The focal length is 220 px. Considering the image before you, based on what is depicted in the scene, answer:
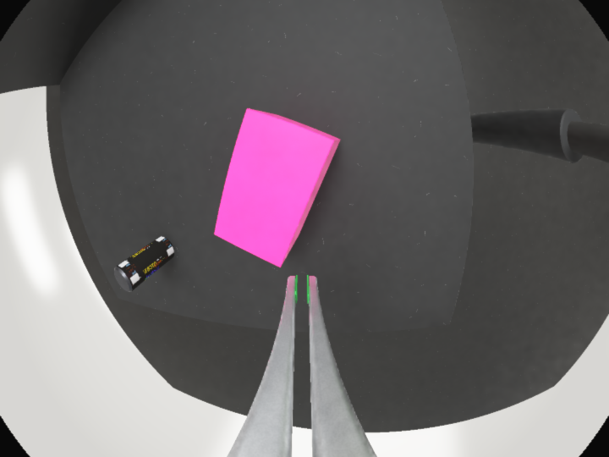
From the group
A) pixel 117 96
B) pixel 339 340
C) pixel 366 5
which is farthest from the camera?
pixel 339 340

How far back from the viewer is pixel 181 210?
0.36 meters

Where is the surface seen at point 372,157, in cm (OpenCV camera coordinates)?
(8.6, -8.9, 26.2)

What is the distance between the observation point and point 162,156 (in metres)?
0.33

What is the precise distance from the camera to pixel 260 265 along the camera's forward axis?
0.37 m

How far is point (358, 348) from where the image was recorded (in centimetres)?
167.2

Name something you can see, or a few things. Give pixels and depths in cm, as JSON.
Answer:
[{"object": "can", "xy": [144, 263], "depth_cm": 32.5}, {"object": "box", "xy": [272, 184], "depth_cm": 21.0}]

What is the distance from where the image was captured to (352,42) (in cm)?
20.5

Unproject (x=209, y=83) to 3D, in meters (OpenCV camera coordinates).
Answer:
(-0.142, -0.216, 0.261)

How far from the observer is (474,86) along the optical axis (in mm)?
773

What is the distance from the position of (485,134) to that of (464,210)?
0.33 m

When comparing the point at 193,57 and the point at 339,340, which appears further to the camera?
the point at 339,340

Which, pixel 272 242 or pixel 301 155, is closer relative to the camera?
pixel 301 155

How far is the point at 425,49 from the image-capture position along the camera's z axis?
0.610 ft

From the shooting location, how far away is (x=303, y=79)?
239 mm

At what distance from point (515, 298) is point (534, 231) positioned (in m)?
0.60

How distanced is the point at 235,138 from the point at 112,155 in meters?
0.35

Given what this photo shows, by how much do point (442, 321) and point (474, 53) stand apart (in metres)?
1.36
